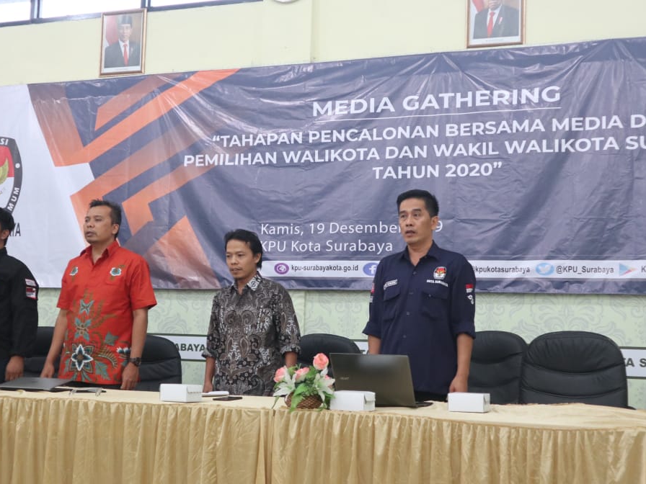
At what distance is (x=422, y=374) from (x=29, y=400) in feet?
4.66

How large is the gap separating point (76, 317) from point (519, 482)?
6.92 ft

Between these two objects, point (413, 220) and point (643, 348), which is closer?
point (413, 220)

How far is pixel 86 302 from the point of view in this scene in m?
3.40

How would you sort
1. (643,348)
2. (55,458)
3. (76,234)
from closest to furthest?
(55,458)
(643,348)
(76,234)

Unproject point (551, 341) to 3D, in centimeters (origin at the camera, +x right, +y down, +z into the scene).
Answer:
(108, 47, 367)

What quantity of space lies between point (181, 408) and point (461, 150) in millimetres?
2300

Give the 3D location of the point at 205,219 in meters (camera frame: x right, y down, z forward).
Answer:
(-0.69, -0.13, 4.49)

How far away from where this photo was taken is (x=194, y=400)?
257 centimetres

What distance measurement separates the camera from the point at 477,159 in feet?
13.5

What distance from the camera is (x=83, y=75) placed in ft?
16.1

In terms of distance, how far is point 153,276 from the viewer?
459cm

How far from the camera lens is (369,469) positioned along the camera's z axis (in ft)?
7.47

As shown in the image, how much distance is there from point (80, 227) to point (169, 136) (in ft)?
2.60

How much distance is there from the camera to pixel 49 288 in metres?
4.77

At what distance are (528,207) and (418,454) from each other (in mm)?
2111

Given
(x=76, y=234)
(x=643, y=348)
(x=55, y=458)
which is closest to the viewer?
(x=55, y=458)

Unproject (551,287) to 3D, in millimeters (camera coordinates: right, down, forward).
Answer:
(1163, 233, 3942)

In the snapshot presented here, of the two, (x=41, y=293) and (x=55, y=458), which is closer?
(x=55, y=458)

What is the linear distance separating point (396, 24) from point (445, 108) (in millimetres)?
611

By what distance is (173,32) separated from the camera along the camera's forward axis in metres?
4.77

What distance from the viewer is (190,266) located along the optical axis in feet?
14.8

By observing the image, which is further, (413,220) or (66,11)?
(66,11)
